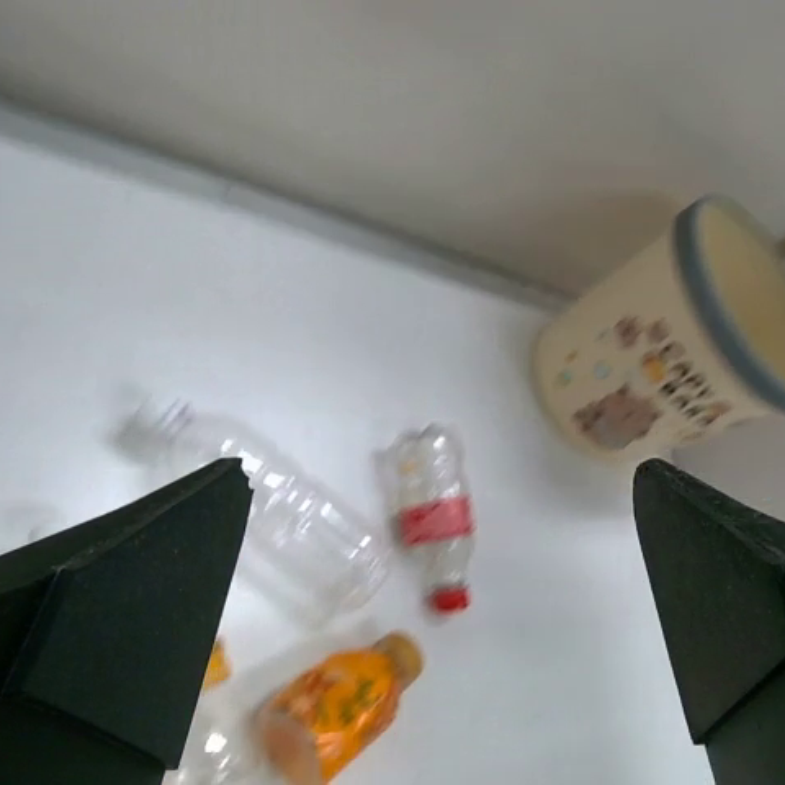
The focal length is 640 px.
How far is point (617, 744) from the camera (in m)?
0.624
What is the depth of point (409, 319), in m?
0.684
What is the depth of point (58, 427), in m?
0.431
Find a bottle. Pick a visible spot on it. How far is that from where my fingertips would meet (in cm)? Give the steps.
Where the fingertips would meet: pixel (439, 471), depth ~ 14.9 cm
Bottle: pixel (345, 699), depth ~ 42.3 cm
Ahead = object depth - fingertip depth = 42.3 - 14.9 = 27.4 cm
Right of the fingertips ~ -7.3 cm
Down from the fingertips ~ 18.1 cm
Distance = sqrt(ahead**2 + right**2 + down**2) = sqrt(27.4**2 + (-7.3)**2 + 18.1**2) = 33.6 cm
